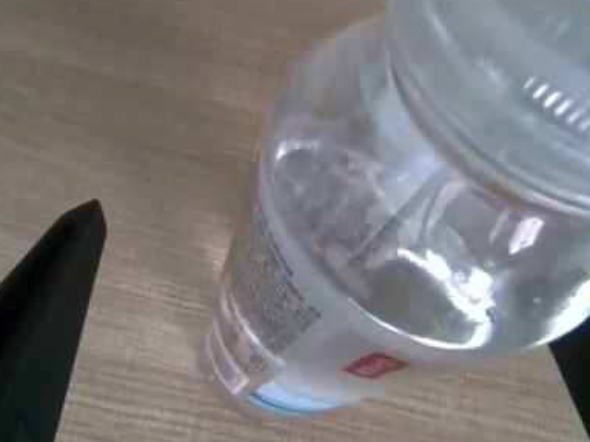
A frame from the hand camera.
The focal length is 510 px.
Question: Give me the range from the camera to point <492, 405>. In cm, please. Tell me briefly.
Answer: Point <492, 405> lies at roughly 24.1 centimeters from the camera.

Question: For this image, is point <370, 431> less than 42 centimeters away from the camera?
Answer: Yes

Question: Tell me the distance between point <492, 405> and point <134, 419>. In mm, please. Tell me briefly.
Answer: The direct distance between point <492, 405> and point <134, 419> works out to 165 millimeters.

